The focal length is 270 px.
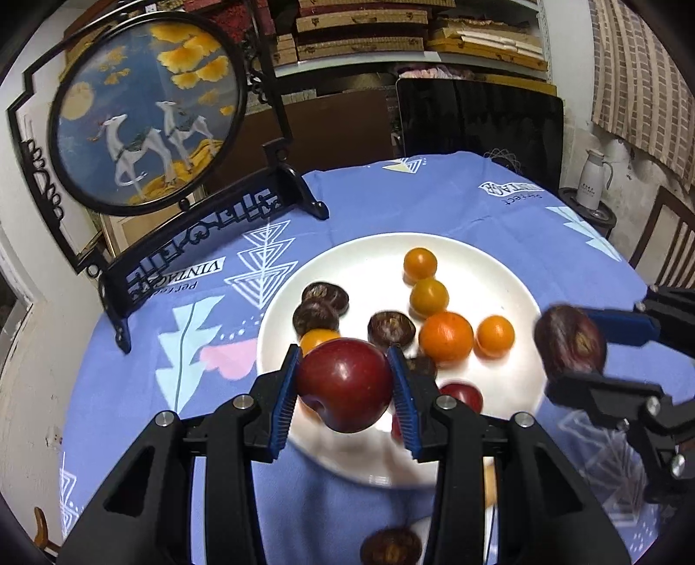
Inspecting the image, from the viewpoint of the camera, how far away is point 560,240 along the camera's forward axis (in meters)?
0.290

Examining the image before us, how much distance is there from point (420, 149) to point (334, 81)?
0.472 metres

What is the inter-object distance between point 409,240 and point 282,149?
0.863 ft

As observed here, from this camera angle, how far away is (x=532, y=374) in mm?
168

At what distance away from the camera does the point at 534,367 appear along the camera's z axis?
0.171 m

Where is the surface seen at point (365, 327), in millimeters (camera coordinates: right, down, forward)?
(21, 39, 253)

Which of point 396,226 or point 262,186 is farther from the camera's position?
point 262,186

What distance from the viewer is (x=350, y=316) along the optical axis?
0.264m

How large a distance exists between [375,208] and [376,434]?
1.123 feet

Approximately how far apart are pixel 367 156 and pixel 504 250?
908 millimetres

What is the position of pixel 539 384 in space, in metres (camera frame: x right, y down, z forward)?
(0.150, 0.075, 0.153)

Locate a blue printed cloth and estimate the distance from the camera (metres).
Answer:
(391, 203), 0.424 metres

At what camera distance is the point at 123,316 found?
308mm

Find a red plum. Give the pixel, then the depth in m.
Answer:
[344,381], 0.091 m

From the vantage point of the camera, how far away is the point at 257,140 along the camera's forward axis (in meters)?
0.942

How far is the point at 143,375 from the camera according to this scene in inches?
9.75

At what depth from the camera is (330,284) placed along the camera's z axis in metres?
0.266

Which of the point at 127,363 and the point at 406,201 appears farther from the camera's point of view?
the point at 406,201

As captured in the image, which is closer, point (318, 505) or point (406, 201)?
point (318, 505)
